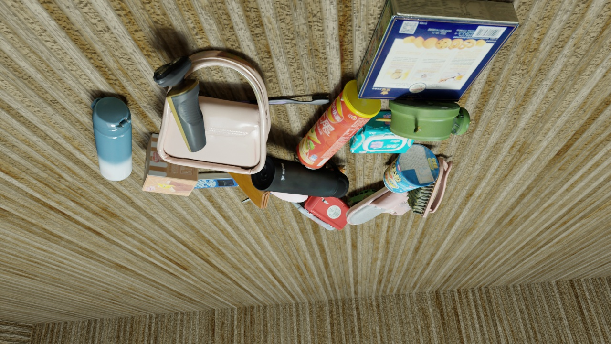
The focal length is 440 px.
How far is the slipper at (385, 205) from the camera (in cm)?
113.2
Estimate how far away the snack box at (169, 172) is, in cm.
87.8
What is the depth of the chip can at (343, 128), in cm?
81.0
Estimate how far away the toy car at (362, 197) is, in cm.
118.3
